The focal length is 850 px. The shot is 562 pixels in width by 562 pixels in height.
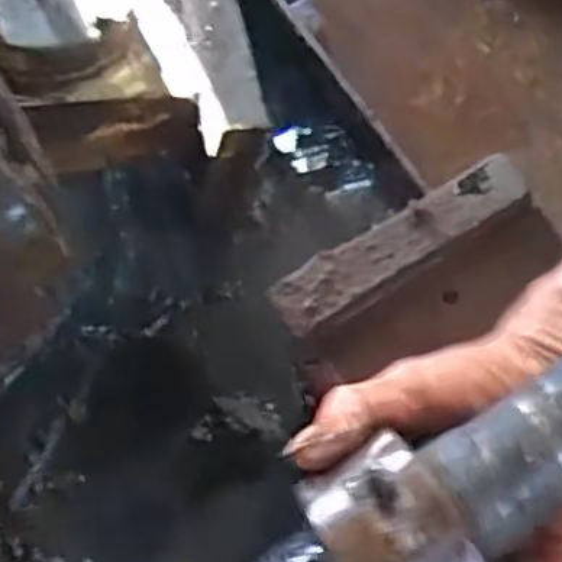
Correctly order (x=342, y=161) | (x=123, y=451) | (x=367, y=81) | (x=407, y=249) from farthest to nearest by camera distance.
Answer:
(x=367, y=81) → (x=342, y=161) → (x=123, y=451) → (x=407, y=249)

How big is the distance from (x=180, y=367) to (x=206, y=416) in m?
0.055

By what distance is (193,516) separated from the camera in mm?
676

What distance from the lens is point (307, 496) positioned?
28.9 cm

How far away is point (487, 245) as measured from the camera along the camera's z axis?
47.9 cm

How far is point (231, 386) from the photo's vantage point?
2.349 feet

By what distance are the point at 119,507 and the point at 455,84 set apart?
894mm

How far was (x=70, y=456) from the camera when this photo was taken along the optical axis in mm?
695

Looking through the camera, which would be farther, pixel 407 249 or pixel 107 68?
pixel 107 68

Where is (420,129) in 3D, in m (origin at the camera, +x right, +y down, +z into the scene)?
(0.216, -0.234, 1.281)

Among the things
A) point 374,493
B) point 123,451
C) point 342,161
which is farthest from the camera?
point 342,161

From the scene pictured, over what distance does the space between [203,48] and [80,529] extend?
1.213ft

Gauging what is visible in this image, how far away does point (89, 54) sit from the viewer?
0.606 m

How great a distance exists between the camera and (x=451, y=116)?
4.264 ft

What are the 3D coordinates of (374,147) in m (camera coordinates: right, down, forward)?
(0.084, -0.121, 0.753)

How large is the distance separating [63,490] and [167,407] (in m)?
0.094

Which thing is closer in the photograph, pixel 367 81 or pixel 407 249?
pixel 407 249

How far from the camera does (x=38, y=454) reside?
70.8cm

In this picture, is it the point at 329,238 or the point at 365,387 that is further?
the point at 329,238

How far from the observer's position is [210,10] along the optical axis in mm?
658

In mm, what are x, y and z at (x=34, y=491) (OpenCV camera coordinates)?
(-183, 157, 696)

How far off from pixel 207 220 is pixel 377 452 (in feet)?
1.642

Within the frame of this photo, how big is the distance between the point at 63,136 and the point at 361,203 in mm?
252
